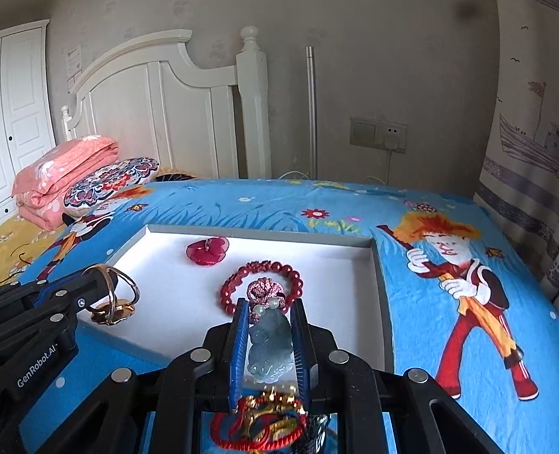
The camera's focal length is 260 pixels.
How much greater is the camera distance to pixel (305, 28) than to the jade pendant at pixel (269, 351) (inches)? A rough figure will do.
20 inches
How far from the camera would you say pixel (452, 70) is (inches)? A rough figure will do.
20 inches
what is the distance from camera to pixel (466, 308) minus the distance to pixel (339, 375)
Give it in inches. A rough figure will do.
6 inches
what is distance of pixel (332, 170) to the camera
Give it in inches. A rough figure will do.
32 inches
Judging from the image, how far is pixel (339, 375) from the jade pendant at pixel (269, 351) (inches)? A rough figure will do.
2 inches
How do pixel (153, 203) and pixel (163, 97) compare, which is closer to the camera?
pixel (153, 203)
